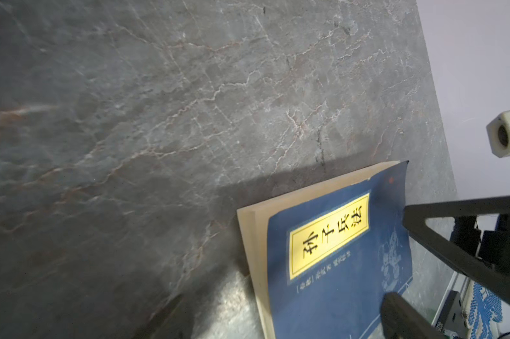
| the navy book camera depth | 154 mm |
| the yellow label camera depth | 148 mm |
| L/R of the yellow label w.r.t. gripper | right |
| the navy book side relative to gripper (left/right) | right |
